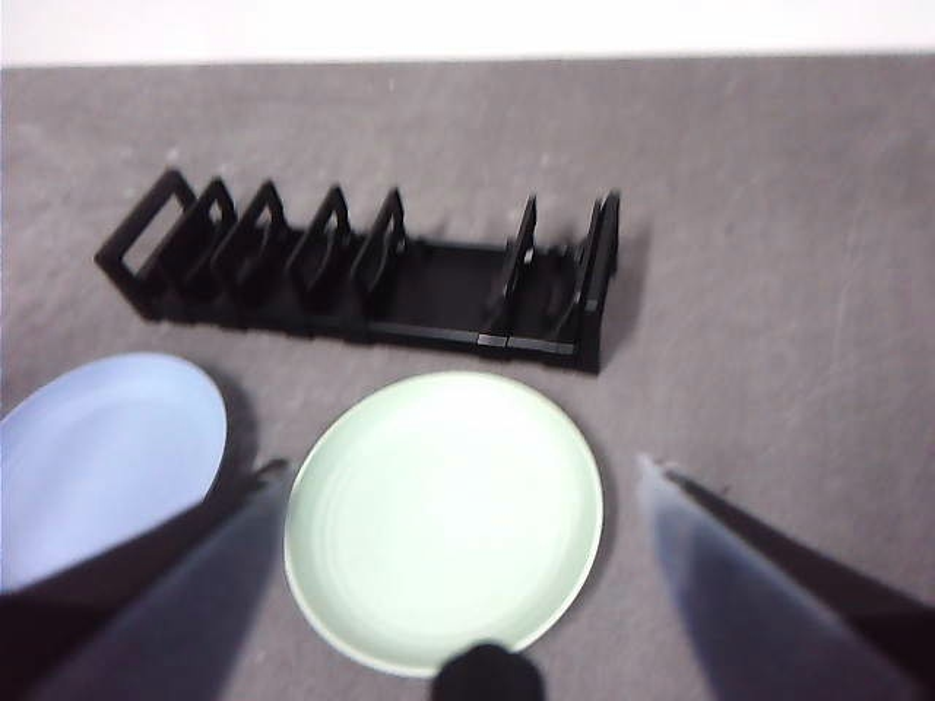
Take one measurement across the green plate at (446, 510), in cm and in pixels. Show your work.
Actual size ≈ 20.9 cm
Opposite edges: (285, 566), (598, 475)
Apparent size = sqrt((598 - 285)^2 + (566 - 475)^2) = 326 px
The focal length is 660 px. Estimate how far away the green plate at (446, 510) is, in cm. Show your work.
Distance from the camera = focal length * actual size / apparent size = 660 * 20.9 / 326 = 42.3 cm
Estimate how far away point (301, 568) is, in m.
0.422
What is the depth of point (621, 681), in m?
0.359
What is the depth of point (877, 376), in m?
0.450
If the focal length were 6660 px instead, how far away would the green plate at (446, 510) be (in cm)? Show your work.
Distance from the camera = focal length * actual size / apparent size = 6660 * 20.9 / 326 = 427.0 cm
